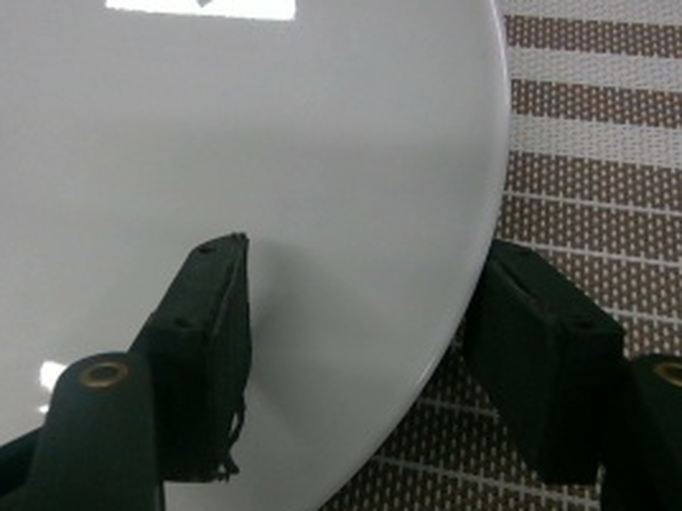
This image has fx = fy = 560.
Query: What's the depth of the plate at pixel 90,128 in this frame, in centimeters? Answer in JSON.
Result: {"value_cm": 12.7}
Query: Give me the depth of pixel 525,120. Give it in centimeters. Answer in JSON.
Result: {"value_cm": 14.0}
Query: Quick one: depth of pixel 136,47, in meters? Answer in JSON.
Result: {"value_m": 0.133}
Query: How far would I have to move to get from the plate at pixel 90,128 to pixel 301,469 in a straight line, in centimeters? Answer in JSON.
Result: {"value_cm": 9.3}
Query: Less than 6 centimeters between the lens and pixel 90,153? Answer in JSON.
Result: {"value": false}
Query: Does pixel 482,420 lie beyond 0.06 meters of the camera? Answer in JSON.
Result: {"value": true}
